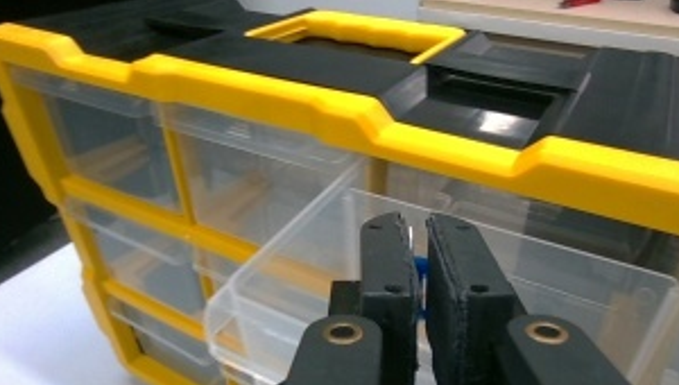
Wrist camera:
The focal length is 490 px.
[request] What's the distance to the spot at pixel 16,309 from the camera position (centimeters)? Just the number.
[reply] 55.1
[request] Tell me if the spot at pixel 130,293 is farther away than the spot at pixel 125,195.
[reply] yes
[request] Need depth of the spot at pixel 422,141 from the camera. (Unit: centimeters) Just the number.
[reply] 18.2
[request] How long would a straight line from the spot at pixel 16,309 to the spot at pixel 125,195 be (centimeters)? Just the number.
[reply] 33.2
